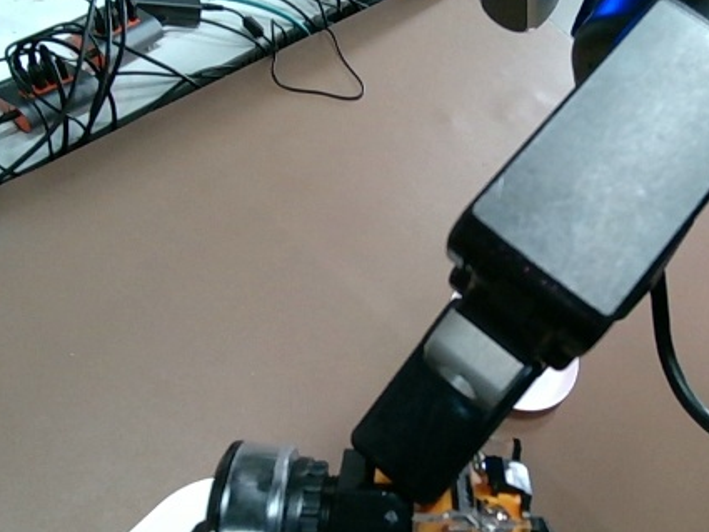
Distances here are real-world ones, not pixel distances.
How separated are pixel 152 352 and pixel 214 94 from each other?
1.223ft

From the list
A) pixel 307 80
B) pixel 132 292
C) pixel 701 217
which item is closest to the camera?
pixel 132 292

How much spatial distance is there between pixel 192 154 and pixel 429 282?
12.83 inches

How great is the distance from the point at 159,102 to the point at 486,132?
487 mm

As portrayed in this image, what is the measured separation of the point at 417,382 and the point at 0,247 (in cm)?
62.7

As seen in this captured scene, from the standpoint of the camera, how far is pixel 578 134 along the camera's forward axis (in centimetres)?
13.6

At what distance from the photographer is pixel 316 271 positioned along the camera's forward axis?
2.520 ft

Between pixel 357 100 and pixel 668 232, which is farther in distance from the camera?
pixel 357 100

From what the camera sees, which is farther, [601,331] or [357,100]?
[357,100]

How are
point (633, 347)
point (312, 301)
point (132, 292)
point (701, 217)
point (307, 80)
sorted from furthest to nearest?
point (701, 217), point (307, 80), point (633, 347), point (312, 301), point (132, 292)

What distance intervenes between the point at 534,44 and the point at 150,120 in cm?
75.2

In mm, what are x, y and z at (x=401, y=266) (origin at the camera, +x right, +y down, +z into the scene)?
(60, 1, 815)

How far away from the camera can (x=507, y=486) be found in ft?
0.45

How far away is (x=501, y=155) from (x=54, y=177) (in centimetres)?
62.0

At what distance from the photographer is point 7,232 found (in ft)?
2.19

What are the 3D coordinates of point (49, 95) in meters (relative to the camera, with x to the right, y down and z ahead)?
(-0.327, -0.182, 0.737)

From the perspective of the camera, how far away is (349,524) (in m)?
0.13

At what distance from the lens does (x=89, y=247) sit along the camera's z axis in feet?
2.26

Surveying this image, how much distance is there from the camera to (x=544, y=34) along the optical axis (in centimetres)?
124.8

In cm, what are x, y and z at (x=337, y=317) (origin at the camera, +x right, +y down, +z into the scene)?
(-1.8, 6.0, 74.3)

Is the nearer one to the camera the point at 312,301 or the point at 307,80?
the point at 312,301

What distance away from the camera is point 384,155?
91.1cm

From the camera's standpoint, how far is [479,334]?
0.14 meters
